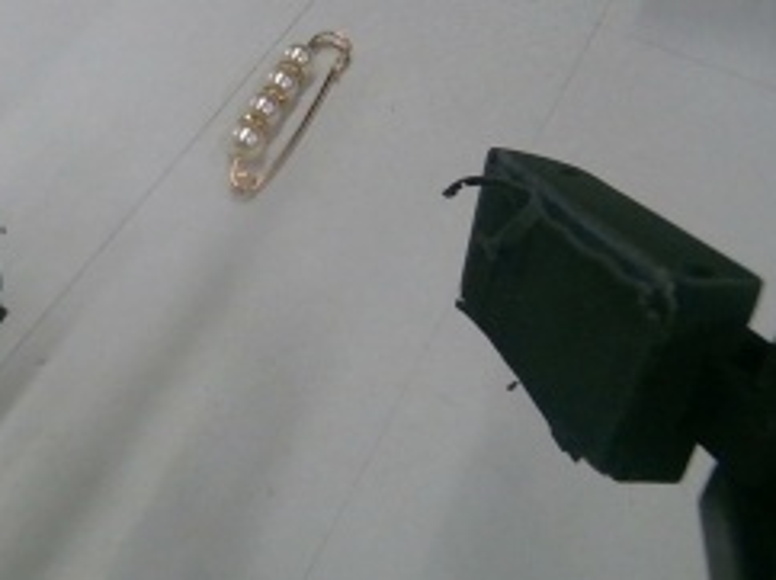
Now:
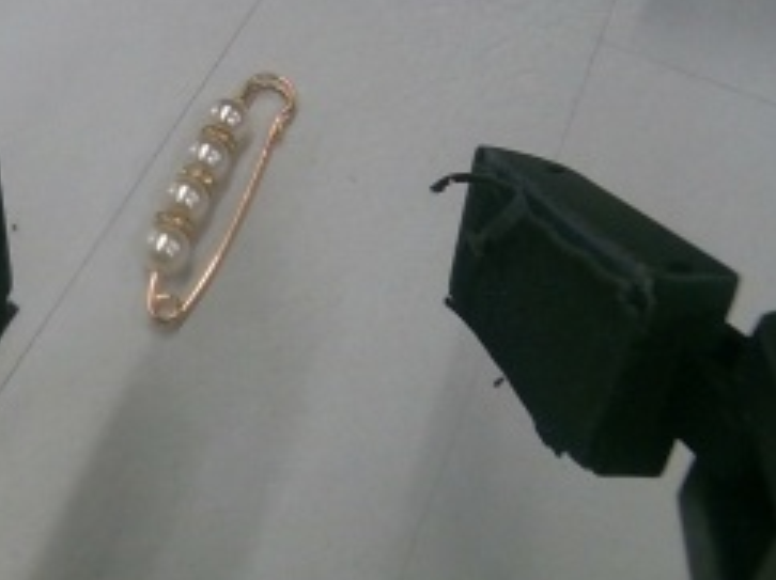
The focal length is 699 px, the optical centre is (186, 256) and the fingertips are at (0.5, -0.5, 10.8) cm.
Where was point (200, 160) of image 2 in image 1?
[276, 84]
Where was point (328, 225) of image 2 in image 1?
[372, 137]
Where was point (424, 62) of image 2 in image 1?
[454, 33]
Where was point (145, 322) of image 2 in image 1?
[229, 190]
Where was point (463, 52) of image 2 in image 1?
[485, 28]
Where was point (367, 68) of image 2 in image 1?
[408, 35]
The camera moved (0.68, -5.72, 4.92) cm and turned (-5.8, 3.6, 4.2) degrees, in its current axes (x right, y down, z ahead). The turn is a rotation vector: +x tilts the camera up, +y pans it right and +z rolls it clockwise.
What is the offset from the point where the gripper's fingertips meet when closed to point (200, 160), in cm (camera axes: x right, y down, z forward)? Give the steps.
Same point in image 1: (276, 84)
Lens distortion: small
Without the rotation = (276, 84) rotated by (5.8, -3.6, -4.2) degrees = (218, 3)
Disparity in y = 3 - 160 = -157 px
Pixels from centre = 3 - 256 = -253 px
Depth = (focal length × move down - pixels from centre × move ahead) / disparity = (699 × (-5.72) - (-253) × 4.92) / (-157) = (-3998.28 - (-1244.76)) / (-157) = -2753.52 / (-157) = 17.5 cm
Right of the camera = (x - centre x) × depth / focal length = (200 - 186) × 17.5 / 699 = 0.4 cm
Down from the camera = (y - centre y) × depth / focal length = (160 - 256) × 17.5 / 699 = -2.4 cm
Offset = (right, down, depth) - fingertips = (0.4, -2.4, 17.5) - (0.5, -0.5, 10.8) = (-0.1, -1.9, 6.7) cm
If I closed now, would that point be between the fingertips? no
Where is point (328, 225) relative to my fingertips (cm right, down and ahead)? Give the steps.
Same point in image 1: (372, 137)
Lens distortion: small
Without the rotation = (372, 137) rotated by (5.8, -3.6, -4.2) degrees = (318, 53)
Disparity in y = 53 - 225 = -172 px
Pixels from centre = 53 - 256 = -203 px
Depth = (focal length × move down - pixels from centre × move ahead) / disparity = (699 × (-5.72) - (-203) × 4.92) / (-172) = (-3998.28 - (-998.76)) / (-172) = -2999.52 / (-172) = 17.4 cm
Right of the camera = (x - centre x) × depth / focal length = (328 - 186) × 17.4 / 699 = 3.5 cm
Down from the camera = (y - centre y) × depth / focal length = (225 - 256) × 17.4 / 699 = -0.8 cm
Offset = (right, down, depth) - fingertips = (3.5, -0.8, 17.4) - (0.5, -0.5, 10.8) = (3.0, -0.3, 6.6) cm
If I closed now, would that point be between the fingertips? no
